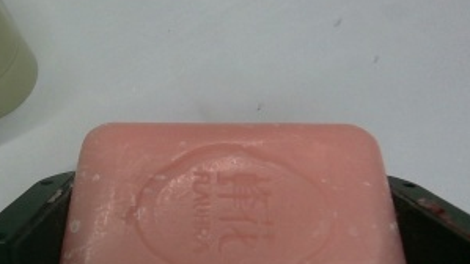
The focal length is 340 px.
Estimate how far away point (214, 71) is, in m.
0.129
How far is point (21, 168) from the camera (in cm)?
11.3
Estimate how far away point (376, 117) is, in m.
0.120
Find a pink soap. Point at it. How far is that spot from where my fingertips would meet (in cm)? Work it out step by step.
Where the fingertips would meet: pixel (216, 194), depth: about 11.4 cm
Pink soap: pixel (231, 247), depth: about 7.0 cm
Ahead = object depth - fingertip depth = 7.0 - 11.4 = -4.4 cm
Right of the fingertips: about 0.0 cm
Down from the fingertips: about 0.8 cm
Distance = sqrt(ahead^2 + right^2 + down^2) = sqrt((-4.4)^2 + 0.0^2 + 0.8^2) = 4.5 cm
